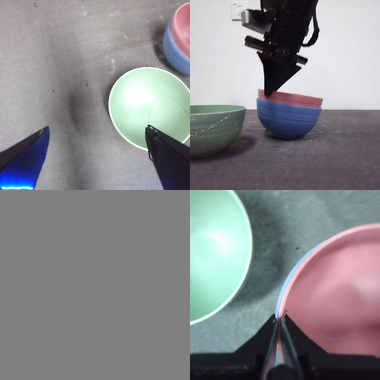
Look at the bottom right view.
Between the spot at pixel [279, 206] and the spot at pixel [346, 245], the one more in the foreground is the spot at pixel [346, 245].
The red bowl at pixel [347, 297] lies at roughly 0.188 m from the camera.
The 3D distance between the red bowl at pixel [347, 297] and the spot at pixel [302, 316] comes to 0.054 m.
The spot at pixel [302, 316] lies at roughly 0.173 m from the camera.
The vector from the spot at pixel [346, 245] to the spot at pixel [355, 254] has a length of 0.017 m.
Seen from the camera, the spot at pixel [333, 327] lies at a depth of 0.186 m.
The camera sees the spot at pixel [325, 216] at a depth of 0.226 m.
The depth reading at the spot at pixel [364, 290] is 0.185 m.
